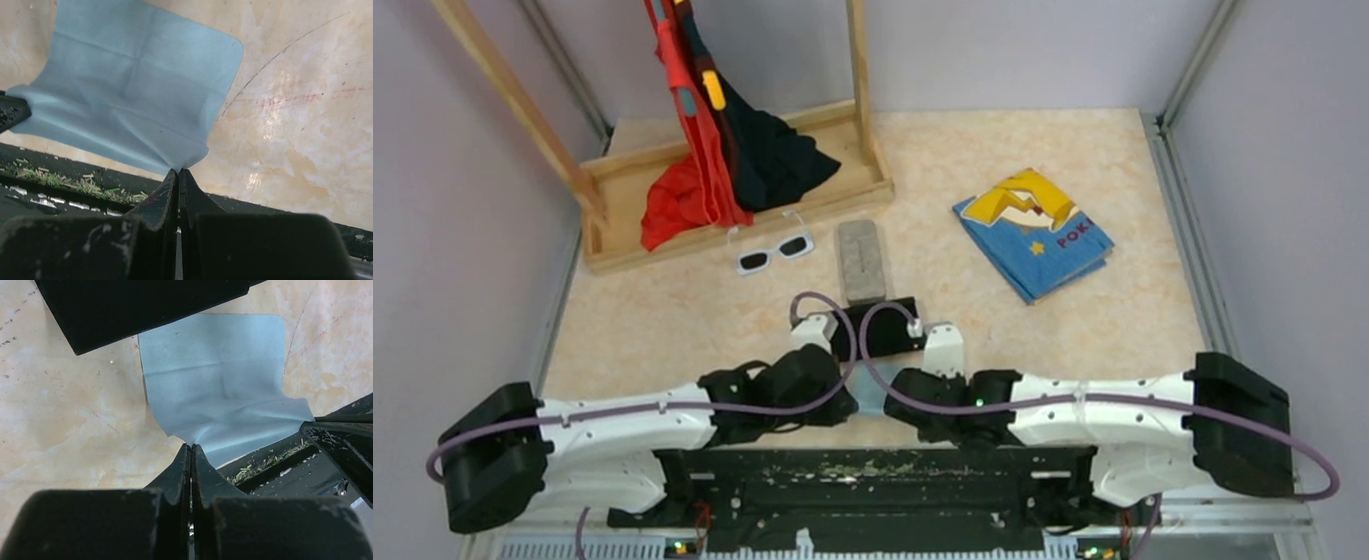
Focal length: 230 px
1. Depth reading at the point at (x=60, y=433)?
148 mm, roughly.
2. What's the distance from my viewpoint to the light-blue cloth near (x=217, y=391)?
About 192 mm from the camera.
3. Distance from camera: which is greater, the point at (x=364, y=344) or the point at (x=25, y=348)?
The farther one is the point at (x=364, y=344).
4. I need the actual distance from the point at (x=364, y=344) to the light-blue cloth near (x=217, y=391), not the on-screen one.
Around 211 mm.
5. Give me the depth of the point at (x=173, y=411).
I'd say 178 mm.
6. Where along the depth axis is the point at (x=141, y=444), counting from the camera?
It's roughly 174 mm from the lens.
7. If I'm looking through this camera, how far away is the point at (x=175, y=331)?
The point at (x=175, y=331) sits about 166 mm away.
